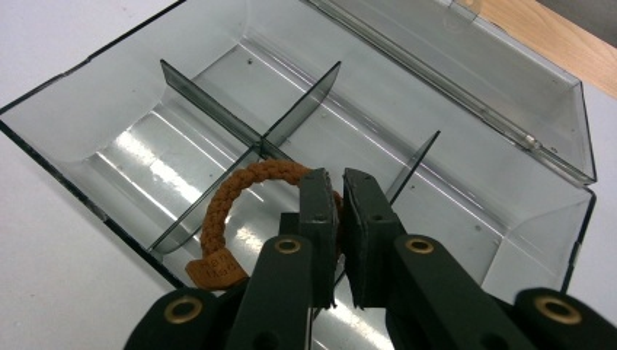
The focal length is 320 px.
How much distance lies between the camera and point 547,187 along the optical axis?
0.135 meters

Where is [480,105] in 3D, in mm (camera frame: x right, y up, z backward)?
(73, 29, -132)

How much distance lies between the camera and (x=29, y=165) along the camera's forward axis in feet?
0.453

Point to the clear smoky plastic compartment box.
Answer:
(131, 98)

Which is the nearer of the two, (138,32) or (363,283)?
(363,283)

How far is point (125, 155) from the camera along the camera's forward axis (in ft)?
0.475

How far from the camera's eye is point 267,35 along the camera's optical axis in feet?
0.593

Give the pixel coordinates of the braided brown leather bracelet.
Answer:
[243,191]

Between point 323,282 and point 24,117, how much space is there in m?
0.113

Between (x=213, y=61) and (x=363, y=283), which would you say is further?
(x=213, y=61)

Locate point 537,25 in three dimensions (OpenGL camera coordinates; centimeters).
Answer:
(19.8, 12.9, -26.9)

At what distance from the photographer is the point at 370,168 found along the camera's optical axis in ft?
0.530

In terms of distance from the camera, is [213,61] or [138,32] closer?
[138,32]

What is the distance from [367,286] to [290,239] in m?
0.022

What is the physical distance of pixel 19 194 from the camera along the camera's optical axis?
13.2 centimetres

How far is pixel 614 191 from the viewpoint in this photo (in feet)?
0.602

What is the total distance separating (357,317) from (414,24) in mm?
189

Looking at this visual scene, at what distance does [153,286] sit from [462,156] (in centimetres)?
14.9

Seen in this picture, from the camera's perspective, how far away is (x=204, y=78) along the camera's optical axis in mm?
168
